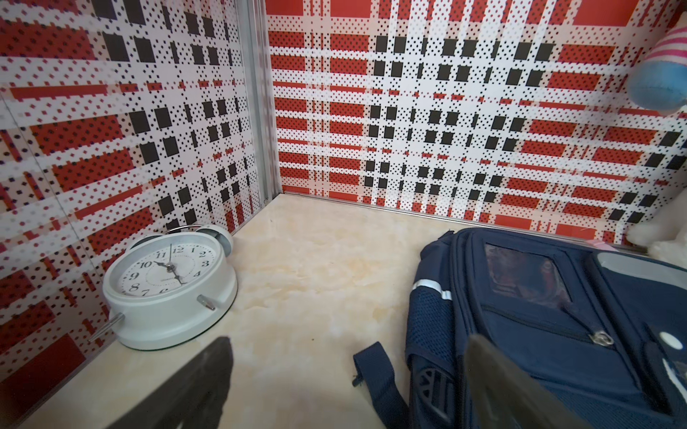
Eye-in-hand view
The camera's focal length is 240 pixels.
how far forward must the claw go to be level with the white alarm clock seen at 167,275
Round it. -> Around 0.13 metres
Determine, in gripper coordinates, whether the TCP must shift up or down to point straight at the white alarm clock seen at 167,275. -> Down
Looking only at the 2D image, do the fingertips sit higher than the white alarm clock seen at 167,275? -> No
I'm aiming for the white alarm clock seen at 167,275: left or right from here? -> Left
